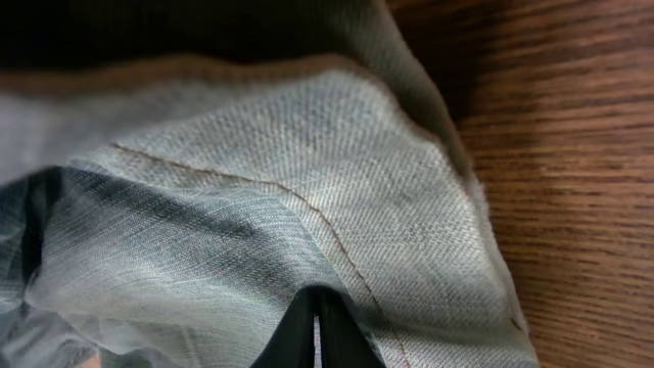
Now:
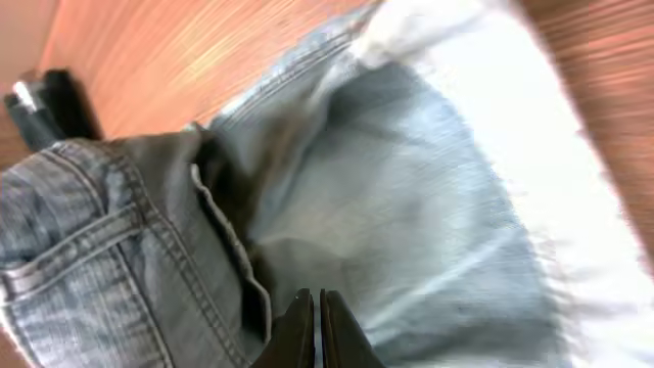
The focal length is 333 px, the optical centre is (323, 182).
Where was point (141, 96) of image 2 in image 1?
out of view
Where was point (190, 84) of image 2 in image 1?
out of view
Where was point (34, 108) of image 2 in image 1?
out of view
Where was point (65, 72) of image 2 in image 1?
out of view
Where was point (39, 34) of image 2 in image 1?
out of view
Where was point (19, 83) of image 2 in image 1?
out of view
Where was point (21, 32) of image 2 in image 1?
out of view
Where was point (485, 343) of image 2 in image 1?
out of view
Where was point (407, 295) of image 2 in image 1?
out of view
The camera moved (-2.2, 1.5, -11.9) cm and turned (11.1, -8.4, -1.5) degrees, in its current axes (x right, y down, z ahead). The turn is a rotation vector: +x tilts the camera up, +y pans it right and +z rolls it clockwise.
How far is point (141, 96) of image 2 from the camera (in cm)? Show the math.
Match in image 1: out of view, so can't triangulate
Estimated depth ≈ 35.2 cm
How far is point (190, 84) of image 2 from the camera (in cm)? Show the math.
Match in image 1: out of view, so can't triangulate
Estimated depth ≈ 28.5 cm
